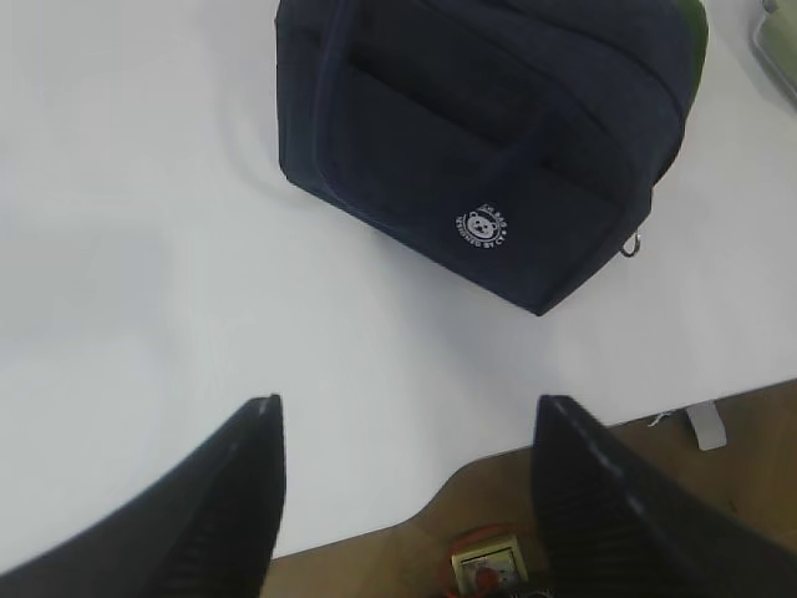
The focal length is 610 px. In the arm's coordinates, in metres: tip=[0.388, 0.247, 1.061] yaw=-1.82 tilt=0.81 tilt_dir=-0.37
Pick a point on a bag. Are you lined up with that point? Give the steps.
Bag: pixel (499, 123)
Going straight down, the gripper lands at: (344, 531)
Gap right in the picture ≈ 0.066 m
Gap up in the picture ≈ 0.195 m
Picture right, in the arm's axes = (cos(yaw), sin(yaw)) = (cos(-1.82), sin(-1.82)) = (-0.247, -0.969)
Picture up, in the arm's axes = (-sin(yaw), cos(yaw)) = (0.969, -0.247)
Move = gap right × picture right + gap up × picture up = 0.066 × (-0.247, -0.969) + 0.195 × (0.969, -0.247) = (0.173, -0.112) m
Target = tip + move = (0.388, 0.247) + (0.173, -0.112) = (0.561, 0.135) m
Length of the move = √(0.173² + (-0.112)²) = 0.206 m
Lined up (within 0.02 m)? 0.206 ≥ 0.02, so no
